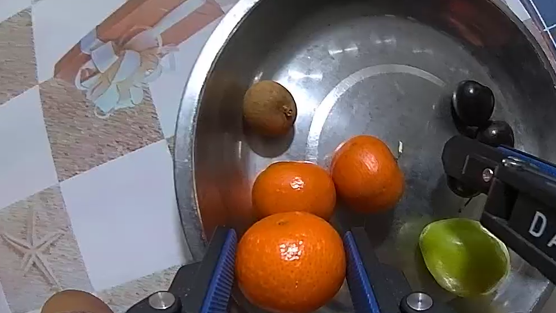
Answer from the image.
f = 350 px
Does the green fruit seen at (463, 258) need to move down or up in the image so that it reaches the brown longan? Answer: up
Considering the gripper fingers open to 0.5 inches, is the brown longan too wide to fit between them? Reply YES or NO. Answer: YES
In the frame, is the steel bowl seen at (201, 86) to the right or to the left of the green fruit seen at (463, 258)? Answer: left
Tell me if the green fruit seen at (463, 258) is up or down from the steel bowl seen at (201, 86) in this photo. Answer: down
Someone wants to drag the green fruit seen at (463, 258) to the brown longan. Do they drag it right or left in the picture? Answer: left
